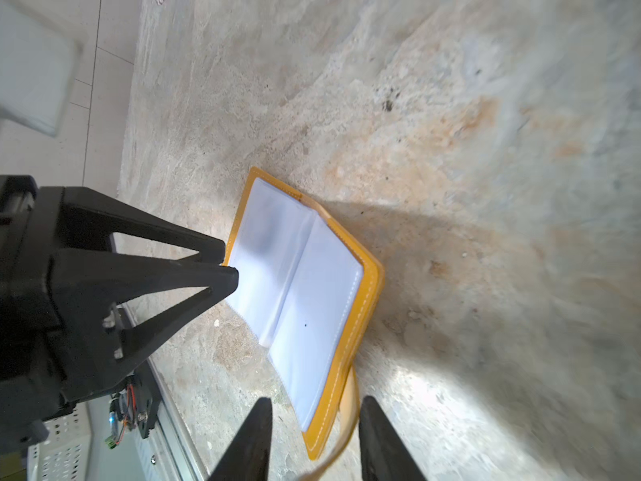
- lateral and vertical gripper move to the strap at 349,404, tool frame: 0.020 meters right / 0.046 meters down
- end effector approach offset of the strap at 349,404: 0.035 meters
